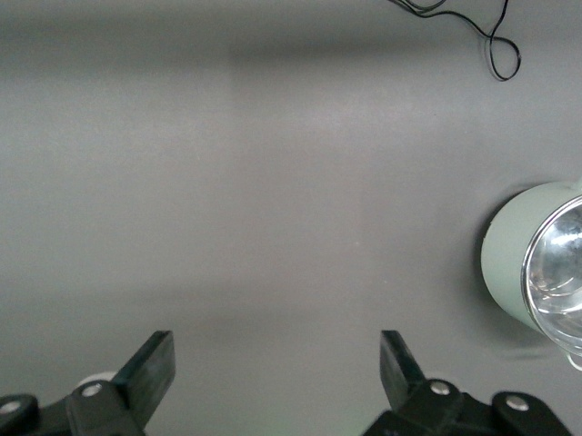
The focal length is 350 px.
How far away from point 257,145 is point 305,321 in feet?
1.057

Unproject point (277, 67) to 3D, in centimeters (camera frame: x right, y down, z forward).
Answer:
(-2.6, -25.1, 58.0)

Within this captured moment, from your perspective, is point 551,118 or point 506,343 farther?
point 506,343

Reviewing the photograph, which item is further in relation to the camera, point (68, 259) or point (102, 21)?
point (68, 259)

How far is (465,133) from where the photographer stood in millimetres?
592

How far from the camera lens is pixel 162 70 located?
0.581 meters

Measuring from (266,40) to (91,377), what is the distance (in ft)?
2.241

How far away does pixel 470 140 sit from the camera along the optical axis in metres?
0.593

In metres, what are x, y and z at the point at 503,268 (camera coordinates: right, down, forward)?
(0.323, 0.075, 0.536)

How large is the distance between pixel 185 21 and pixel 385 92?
0.347 meters

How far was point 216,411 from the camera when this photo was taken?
66.2cm

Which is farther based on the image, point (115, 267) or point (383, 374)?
point (115, 267)

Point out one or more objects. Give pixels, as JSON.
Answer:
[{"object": "glass lid", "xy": [523, 268]}]

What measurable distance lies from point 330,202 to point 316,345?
0.264 metres

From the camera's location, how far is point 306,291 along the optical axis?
0.629 m

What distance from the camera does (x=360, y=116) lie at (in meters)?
0.589

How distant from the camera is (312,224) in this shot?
613mm

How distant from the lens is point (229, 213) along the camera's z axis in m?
0.611
